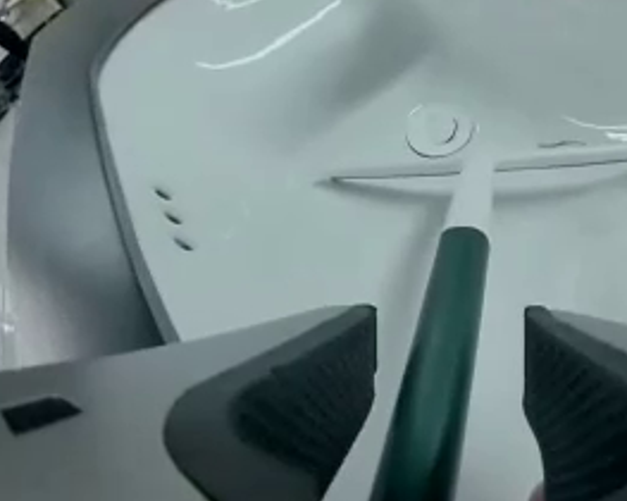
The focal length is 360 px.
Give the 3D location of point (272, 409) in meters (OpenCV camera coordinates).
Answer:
(-0.010, 0.036, 0.087)

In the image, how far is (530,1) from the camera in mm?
185

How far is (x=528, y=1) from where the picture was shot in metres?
0.187

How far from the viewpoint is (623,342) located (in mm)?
67

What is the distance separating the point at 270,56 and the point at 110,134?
0.155 m

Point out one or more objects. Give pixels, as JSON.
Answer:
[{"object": "squeegee", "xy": [458, 215]}]

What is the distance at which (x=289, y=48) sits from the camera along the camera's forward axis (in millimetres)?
312

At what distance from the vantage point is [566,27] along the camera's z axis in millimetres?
174

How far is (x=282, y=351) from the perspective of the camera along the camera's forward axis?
0.306ft

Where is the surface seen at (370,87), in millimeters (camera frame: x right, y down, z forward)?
(49, -156, 327)

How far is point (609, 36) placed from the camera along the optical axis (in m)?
0.151

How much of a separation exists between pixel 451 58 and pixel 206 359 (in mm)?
315

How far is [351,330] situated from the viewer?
106 millimetres
